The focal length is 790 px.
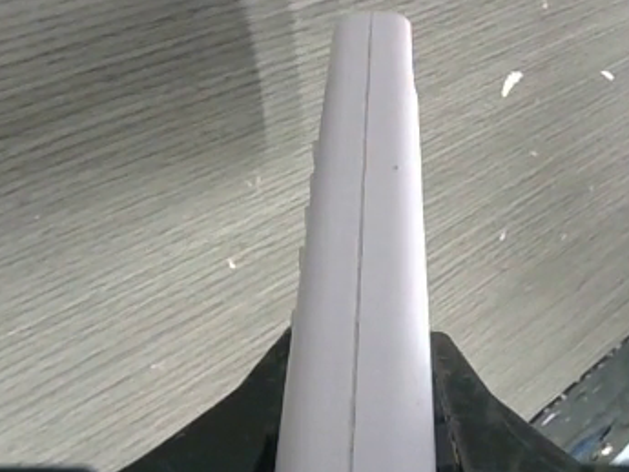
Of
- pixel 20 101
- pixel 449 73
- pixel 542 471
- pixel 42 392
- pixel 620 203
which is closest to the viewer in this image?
pixel 542 471

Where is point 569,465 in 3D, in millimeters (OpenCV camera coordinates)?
(27, 24, 80)

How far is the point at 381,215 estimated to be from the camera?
0.106m

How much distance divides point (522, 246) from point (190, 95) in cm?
17.6

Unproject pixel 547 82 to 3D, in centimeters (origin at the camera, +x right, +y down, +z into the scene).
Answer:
(8.4, -5.5, 27.7)

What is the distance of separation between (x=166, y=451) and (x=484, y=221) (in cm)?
21.4

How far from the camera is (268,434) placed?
0.307ft

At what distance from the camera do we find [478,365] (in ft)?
1.072

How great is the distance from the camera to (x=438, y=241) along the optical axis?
10.68 inches

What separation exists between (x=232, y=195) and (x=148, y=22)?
0.165 ft

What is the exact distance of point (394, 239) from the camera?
103 mm

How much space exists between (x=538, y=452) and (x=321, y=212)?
44mm

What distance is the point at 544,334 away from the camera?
0.359 meters

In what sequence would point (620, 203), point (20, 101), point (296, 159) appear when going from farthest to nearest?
point (620, 203), point (296, 159), point (20, 101)

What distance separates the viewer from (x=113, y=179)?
0.178 m

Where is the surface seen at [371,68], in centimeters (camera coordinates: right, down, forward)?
(1.0, -3.0, 13.9)

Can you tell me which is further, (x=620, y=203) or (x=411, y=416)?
(x=620, y=203)

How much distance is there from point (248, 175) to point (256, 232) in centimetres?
1.8

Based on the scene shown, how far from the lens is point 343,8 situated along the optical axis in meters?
0.201

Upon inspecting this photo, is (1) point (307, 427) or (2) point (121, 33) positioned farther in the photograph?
(2) point (121, 33)

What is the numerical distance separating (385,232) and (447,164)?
6.25 inches

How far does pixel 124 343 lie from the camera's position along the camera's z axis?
0.651ft

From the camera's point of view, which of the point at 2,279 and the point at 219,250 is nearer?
the point at 2,279
